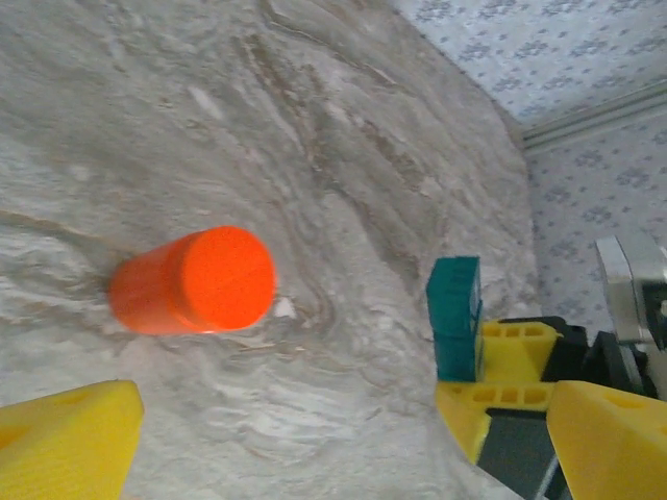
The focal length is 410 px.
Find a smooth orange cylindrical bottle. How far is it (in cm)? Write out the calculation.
Location: (206, 281)
Endpoints: (180, 238), (204, 332)
Apparent size = sqrt((204 - 180)^2 + (332 - 238)^2) = 97 px
Physical size: about 4.6 cm
Distance = focal length * physical size / apparent size = 410 * 4.6 / 97 = 19.4 cm
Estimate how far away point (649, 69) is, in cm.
67.4
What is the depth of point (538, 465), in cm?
18.6
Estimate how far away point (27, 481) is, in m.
0.062
